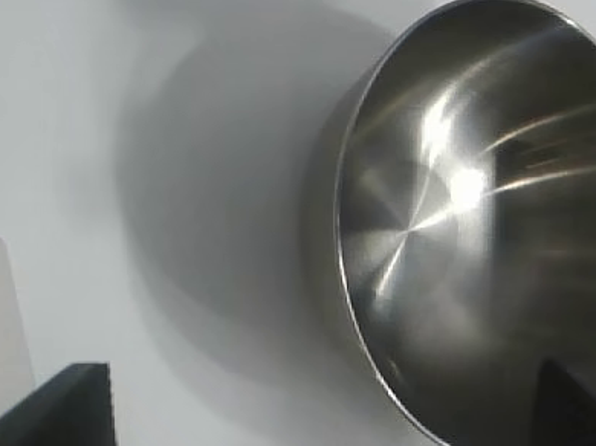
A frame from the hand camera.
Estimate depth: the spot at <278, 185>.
41.9 centimeters from the camera.

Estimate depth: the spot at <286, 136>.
42.1 centimeters from the camera.

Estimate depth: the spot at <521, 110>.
42.1 centimeters from the camera.

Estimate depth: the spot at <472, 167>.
44.4 centimeters from the camera.

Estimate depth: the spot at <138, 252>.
38.1 centimeters from the camera.

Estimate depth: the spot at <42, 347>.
35.7 centimeters from the camera.

